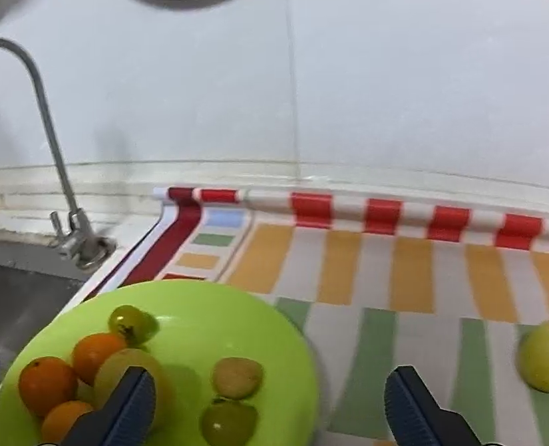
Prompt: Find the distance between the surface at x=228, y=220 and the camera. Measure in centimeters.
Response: Around 44.2 cm.

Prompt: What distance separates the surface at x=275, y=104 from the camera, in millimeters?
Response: Around 386 mm.

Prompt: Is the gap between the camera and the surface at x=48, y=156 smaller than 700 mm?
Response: Yes.

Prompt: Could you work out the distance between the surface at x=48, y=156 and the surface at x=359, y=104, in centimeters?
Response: Around 40.4 cm.

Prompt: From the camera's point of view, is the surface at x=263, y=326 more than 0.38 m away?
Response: No.

